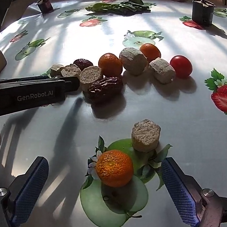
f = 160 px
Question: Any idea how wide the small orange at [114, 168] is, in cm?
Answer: 3.0 cm

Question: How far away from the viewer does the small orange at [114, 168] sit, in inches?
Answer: 4.8 in

